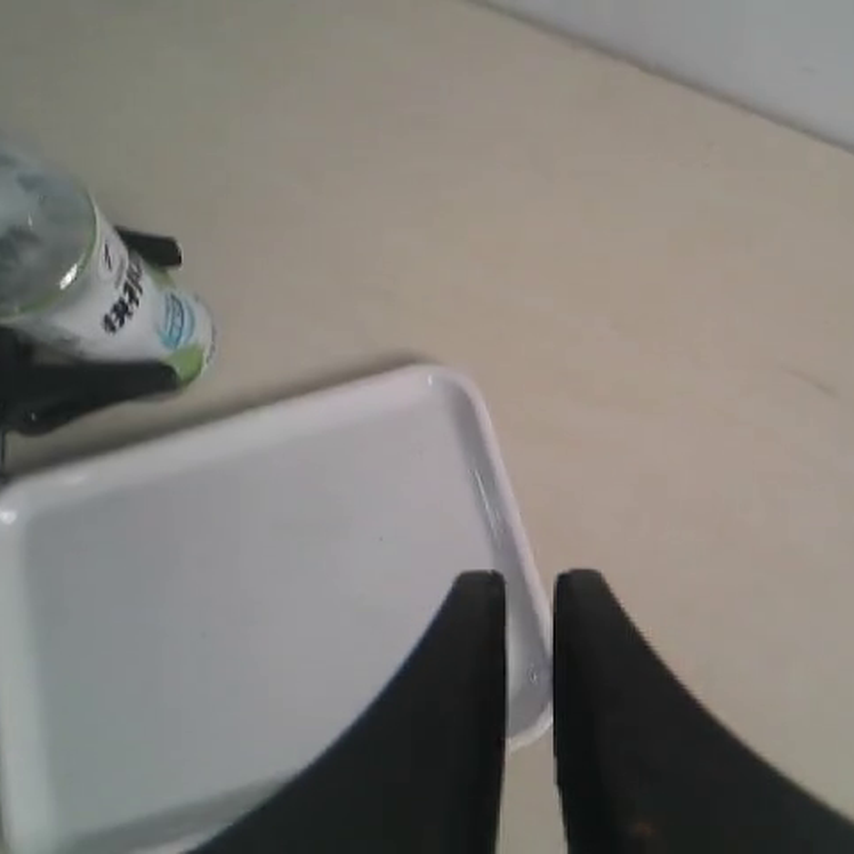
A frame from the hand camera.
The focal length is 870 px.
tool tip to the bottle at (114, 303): 30 cm.
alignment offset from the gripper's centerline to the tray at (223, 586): Left by 14 cm, then down by 17 cm.
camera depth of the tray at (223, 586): 43 cm.
